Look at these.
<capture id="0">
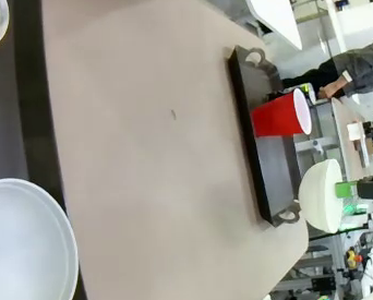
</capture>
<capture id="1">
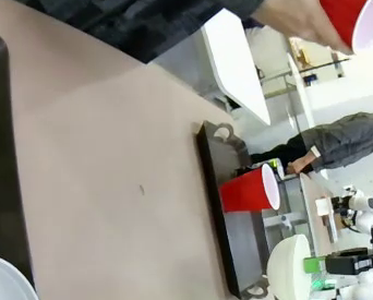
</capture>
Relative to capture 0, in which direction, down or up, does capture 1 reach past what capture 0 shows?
Up

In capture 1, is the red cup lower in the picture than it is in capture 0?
Yes

